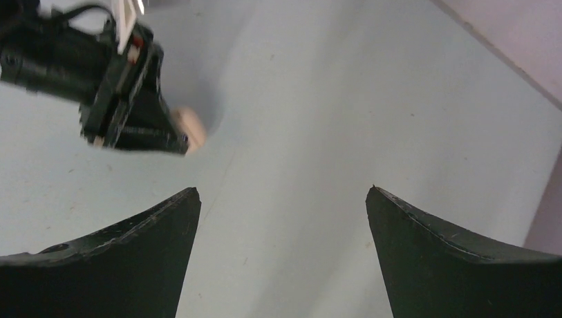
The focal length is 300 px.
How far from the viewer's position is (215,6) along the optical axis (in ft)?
1.233

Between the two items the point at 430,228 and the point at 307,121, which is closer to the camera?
the point at 430,228

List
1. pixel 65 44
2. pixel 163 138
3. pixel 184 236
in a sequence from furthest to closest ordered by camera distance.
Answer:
pixel 163 138 → pixel 65 44 → pixel 184 236

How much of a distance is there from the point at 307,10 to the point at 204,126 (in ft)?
0.701

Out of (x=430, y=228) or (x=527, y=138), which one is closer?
(x=430, y=228)

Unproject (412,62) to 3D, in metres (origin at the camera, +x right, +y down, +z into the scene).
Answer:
(0.195, -0.143, 0.438)

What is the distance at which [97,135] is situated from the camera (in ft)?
0.798

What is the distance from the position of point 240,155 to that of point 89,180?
0.167m

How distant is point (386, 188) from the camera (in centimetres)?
40.6

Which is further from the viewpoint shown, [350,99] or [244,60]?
[350,99]

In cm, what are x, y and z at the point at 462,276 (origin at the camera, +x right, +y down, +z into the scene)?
(4.4, 2.8, 7.0)

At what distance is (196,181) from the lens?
34.9 centimetres

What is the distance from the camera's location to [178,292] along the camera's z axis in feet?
0.392

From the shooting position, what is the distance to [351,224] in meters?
0.389

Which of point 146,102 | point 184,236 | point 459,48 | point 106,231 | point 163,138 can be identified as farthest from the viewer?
point 459,48

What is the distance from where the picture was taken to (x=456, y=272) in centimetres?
7.3

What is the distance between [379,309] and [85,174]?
392mm

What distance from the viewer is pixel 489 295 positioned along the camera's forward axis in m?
0.061

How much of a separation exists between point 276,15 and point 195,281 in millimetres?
348

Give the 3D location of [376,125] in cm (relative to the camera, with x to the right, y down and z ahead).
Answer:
(13.2, -4.7, 41.2)

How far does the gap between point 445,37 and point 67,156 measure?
54.0 cm

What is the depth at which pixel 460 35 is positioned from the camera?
465mm

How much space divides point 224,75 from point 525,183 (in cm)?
48.9
